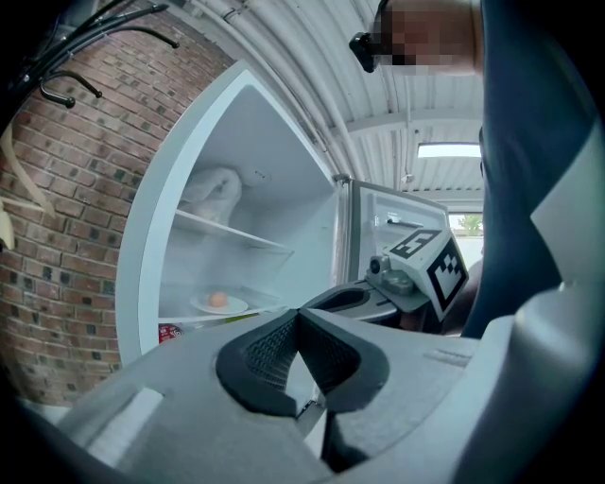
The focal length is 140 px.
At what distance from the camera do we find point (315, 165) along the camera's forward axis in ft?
1.258

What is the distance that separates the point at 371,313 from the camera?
10.8 centimetres

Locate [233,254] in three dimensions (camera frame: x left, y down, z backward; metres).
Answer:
(0.312, 0.068, -0.612)

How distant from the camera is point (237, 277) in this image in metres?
0.618

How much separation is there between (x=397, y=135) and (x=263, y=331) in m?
2.415

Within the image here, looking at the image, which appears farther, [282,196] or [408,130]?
[408,130]

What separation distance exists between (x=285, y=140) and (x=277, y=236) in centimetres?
37.1

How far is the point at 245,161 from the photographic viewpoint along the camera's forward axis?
1.192 ft

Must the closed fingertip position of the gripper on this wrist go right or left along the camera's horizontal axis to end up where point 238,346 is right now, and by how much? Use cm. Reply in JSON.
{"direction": "left", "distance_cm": 4.0}

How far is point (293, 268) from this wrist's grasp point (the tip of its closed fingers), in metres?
0.418

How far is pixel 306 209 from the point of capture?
21.43 inches

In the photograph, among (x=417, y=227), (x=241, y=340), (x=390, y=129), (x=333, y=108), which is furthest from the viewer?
(x=390, y=129)

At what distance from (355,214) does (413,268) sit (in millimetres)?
372

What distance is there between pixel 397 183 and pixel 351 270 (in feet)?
9.571

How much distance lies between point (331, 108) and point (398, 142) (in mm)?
1243

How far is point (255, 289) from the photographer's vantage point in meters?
0.583

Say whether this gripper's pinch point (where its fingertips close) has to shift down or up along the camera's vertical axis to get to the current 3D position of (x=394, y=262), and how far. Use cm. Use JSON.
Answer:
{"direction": "up", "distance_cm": 2.9}

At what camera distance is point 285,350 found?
0.276 ft

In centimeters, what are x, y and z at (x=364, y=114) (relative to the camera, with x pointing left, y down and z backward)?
(-74.5, -150.9, -130.8)

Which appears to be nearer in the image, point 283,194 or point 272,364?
point 272,364

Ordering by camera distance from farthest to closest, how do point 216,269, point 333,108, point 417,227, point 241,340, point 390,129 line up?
point 390,129, point 333,108, point 216,269, point 417,227, point 241,340

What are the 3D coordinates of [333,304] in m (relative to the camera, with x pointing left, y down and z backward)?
(-0.035, 0.075, -0.154)

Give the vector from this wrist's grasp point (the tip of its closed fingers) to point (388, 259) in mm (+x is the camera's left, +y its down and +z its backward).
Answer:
(-90, -31, -37)

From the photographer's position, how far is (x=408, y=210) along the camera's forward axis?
44.9 cm

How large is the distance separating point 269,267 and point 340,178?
1.462 feet

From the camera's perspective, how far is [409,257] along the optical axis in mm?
119
